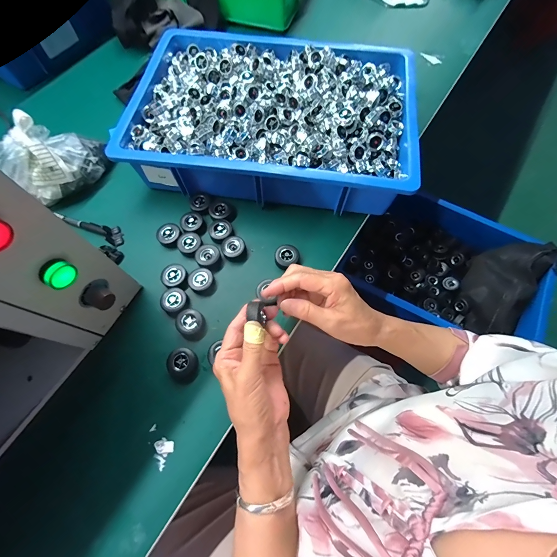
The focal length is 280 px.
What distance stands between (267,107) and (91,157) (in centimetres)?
30.4

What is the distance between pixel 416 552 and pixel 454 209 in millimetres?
683

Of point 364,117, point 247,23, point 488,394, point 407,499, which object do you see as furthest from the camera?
point 247,23

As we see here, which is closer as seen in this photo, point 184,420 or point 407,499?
point 407,499

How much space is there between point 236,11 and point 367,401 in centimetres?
84.6

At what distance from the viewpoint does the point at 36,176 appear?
437mm

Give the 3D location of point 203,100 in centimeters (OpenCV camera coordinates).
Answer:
(-11.7, -27.6, 43.9)

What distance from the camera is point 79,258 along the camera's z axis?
0.986 feet

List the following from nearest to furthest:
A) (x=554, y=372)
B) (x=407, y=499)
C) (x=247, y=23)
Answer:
(x=407, y=499)
(x=554, y=372)
(x=247, y=23)

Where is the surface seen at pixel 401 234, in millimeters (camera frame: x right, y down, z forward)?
(311, -112, 718)

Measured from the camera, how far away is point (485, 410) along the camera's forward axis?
277mm

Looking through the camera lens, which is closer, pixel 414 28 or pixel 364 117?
pixel 364 117

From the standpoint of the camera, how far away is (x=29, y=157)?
0.43 m

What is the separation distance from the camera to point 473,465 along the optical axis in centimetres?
22.1

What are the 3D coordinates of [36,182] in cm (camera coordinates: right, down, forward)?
(-37.7, -14.9, 44.2)

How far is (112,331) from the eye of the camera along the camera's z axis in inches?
15.75

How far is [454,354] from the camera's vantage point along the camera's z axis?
0.39 metres

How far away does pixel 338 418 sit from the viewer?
1.414 ft

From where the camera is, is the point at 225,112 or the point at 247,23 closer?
the point at 225,112

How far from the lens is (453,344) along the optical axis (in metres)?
0.38

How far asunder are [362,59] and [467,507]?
0.62 meters

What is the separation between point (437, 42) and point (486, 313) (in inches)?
25.39

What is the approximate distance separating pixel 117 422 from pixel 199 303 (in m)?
0.18
